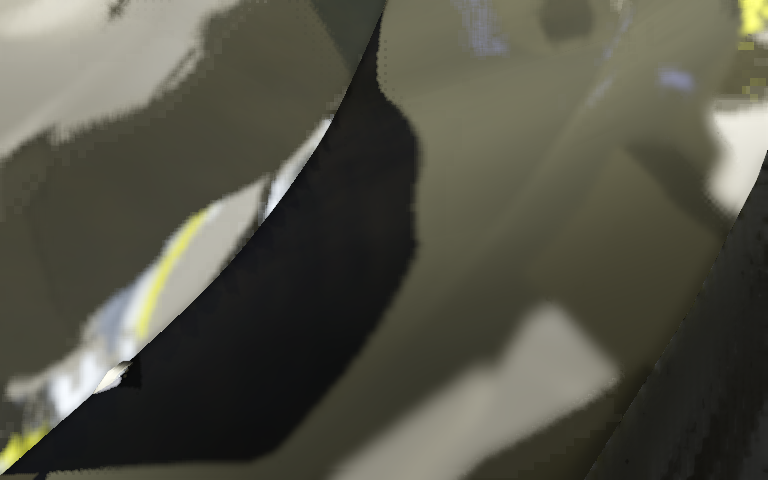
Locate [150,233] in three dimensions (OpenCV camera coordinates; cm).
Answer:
(-23.4, -0.7, 44.7)

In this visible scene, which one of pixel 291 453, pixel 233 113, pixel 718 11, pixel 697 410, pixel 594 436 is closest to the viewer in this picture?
pixel 697 410

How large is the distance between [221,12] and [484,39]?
18.37 inches

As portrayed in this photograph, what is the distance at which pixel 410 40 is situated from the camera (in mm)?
892

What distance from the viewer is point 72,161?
1.464ft

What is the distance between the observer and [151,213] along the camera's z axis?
0.465m

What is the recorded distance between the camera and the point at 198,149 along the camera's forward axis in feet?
1.879

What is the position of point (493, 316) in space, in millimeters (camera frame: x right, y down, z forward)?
(47, 33, 193)

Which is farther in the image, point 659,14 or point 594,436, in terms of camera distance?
point 659,14

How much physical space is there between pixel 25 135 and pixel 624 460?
0.541 m

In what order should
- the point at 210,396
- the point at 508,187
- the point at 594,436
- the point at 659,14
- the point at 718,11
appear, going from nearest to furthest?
the point at 594,436
the point at 210,396
the point at 508,187
the point at 718,11
the point at 659,14

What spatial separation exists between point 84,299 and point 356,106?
553 millimetres

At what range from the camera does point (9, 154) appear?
40.8cm

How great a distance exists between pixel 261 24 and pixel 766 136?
32.55 inches

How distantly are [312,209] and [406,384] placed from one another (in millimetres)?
361

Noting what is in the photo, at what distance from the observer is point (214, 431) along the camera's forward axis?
0.655 feet

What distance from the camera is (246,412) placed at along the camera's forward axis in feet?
0.668

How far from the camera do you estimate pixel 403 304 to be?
238 mm

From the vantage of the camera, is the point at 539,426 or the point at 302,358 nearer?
the point at 539,426

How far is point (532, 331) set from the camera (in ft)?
0.569

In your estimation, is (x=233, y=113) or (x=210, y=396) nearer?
(x=210, y=396)

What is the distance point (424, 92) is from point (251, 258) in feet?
1.305

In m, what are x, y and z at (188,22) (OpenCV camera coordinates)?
(-0.322, -0.359, 0.736)
